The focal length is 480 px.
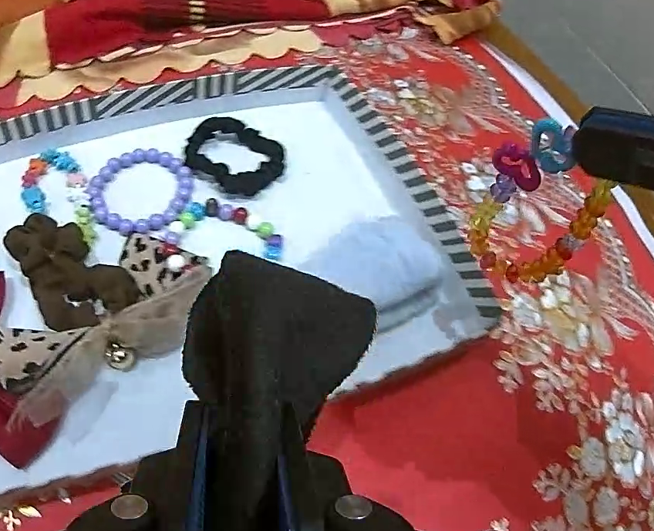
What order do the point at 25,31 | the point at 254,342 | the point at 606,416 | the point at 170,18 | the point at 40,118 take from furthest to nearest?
the point at 170,18 > the point at 25,31 > the point at 606,416 > the point at 40,118 > the point at 254,342

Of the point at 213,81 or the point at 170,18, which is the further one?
the point at 170,18

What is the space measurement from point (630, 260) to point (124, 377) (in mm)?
431

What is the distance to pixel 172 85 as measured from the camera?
0.974 feet

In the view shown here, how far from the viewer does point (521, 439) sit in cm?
26.4

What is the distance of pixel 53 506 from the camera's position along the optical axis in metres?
0.179

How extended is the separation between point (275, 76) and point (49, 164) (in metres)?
0.174

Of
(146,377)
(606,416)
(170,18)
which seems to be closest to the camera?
(146,377)

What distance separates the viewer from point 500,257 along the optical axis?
0.335 m

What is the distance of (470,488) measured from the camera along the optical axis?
0.240 m

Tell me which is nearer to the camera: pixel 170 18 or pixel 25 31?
pixel 25 31

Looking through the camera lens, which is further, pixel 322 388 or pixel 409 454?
pixel 409 454

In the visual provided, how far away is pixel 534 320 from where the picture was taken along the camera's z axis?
0.314 m

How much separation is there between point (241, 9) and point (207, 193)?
228mm

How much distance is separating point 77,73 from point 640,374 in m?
0.519

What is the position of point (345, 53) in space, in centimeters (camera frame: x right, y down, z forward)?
(2.4, -20.5, 43.0)

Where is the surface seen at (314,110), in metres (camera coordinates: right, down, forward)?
(-0.007, -0.123, 0.365)

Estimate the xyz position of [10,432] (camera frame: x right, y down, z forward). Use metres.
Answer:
(-0.148, 0.079, 0.178)

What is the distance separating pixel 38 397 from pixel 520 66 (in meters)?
0.581

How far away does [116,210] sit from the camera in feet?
0.891

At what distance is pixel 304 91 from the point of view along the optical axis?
35.6 centimetres

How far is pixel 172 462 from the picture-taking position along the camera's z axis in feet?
0.289

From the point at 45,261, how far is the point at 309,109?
0.234m
